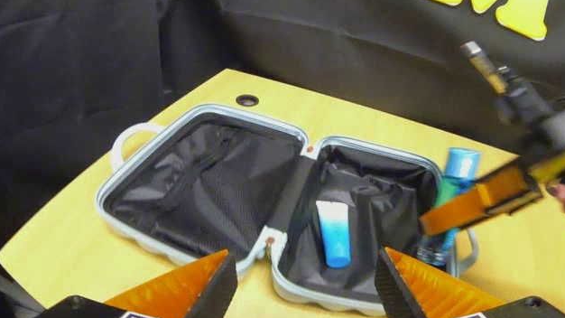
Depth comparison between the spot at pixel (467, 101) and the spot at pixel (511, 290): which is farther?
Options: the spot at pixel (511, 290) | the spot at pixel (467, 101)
the spot at pixel (467, 101)
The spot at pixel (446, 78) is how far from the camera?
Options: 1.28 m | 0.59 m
0.59 m
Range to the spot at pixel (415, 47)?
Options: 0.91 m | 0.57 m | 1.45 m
0.57 m
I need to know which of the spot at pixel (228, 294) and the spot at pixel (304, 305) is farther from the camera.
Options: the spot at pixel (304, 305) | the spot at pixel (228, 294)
the spot at pixel (304, 305)
